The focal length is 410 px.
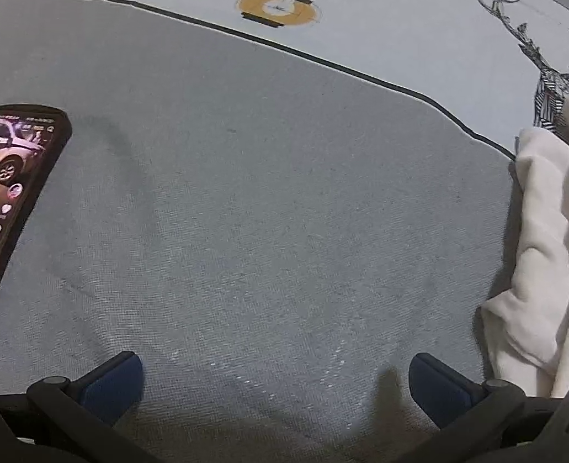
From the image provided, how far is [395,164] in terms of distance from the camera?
0.228 meters

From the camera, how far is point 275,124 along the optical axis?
235 millimetres

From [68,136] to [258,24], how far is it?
0.157 meters

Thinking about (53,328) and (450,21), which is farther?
(450,21)

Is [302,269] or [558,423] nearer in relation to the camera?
[558,423]

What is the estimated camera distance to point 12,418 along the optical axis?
7.5cm

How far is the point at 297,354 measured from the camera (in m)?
0.179

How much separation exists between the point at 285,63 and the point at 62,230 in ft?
0.569

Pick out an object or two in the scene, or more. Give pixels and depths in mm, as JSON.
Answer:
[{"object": "bed", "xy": [266, 196], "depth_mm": 213}]

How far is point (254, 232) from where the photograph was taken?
0.204m

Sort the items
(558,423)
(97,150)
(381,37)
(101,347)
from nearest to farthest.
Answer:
1. (558,423)
2. (101,347)
3. (97,150)
4. (381,37)

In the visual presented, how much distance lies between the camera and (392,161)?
0.229 meters

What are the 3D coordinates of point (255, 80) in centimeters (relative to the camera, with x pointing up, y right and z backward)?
(9.6, -1.8, -25.1)

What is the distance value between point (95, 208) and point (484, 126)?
247 millimetres

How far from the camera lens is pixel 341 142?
232mm

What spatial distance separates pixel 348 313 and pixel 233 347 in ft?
0.181

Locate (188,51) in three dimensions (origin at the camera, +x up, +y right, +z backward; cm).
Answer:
(12.5, -6.6, -26.2)

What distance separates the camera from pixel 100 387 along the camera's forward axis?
0.343 ft
